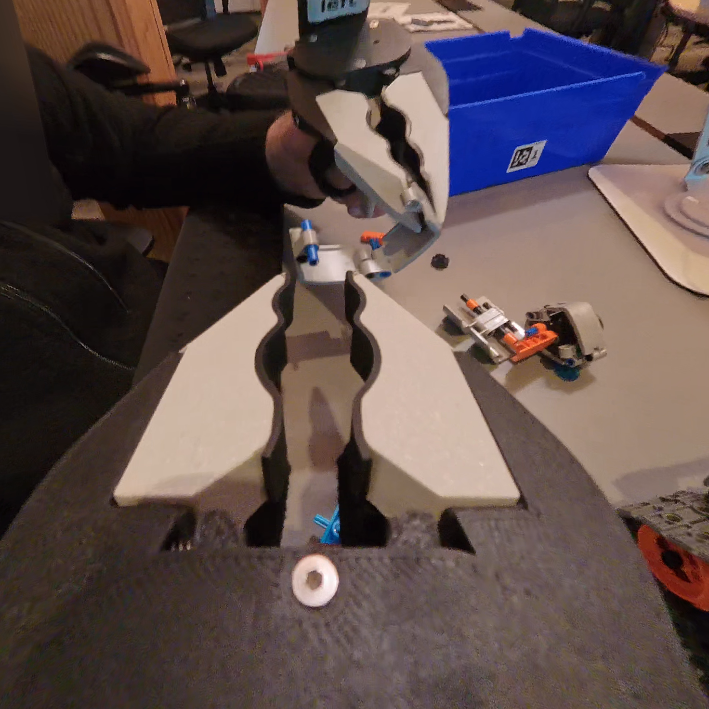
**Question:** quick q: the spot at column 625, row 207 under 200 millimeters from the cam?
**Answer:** no

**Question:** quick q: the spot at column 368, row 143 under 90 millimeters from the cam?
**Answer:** no

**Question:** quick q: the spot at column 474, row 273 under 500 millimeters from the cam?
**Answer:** yes

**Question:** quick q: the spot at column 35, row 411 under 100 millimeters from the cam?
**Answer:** no

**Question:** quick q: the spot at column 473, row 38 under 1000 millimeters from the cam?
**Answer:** yes

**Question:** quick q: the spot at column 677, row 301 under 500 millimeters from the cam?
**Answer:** yes

